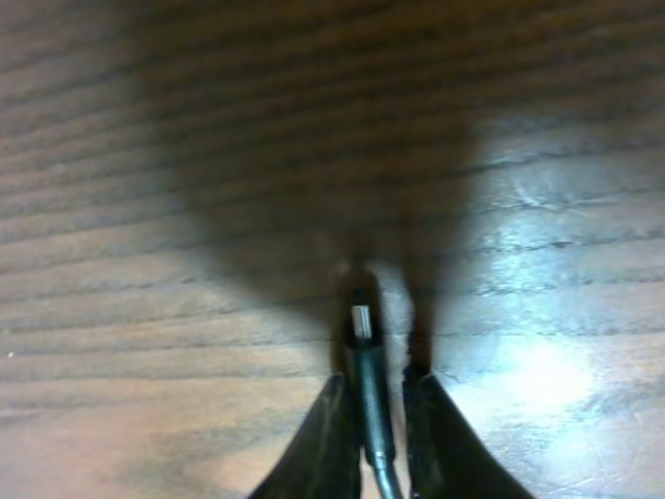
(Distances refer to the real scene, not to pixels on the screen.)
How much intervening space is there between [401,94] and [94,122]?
0.04m

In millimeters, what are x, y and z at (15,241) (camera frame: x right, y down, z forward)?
(-56, -1, 84)

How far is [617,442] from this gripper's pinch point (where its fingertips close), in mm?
59

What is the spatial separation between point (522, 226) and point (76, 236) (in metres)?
0.07

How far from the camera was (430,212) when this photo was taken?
0.07 m

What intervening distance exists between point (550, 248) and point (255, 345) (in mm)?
59

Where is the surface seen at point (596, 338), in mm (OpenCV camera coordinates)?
(49, 17, 79)

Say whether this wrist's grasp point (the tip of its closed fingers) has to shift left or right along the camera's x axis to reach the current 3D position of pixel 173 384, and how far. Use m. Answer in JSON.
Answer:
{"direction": "left", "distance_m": 0.043}

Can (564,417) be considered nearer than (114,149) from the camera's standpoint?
No

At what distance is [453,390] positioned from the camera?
9.4cm

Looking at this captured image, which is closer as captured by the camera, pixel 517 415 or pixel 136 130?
pixel 136 130

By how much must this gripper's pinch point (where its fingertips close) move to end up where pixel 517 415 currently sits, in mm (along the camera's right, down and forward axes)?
(34, 2, 1)

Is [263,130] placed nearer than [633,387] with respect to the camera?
Yes

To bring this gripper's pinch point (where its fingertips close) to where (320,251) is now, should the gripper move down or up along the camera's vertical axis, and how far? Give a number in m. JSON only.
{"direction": "up", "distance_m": 0.034}

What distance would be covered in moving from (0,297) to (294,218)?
0.214 feet

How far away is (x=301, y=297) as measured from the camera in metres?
0.08

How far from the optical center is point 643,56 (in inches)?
2.00

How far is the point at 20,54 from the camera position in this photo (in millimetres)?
62

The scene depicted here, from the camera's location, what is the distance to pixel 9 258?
0.09 m

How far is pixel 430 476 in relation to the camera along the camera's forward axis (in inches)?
2.35

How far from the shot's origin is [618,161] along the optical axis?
2.31 inches

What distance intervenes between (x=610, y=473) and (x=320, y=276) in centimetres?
9.1

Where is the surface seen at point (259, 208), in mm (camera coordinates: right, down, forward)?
(-11, -7, 73)

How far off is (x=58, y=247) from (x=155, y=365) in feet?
0.11

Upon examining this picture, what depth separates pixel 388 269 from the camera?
3.00 inches
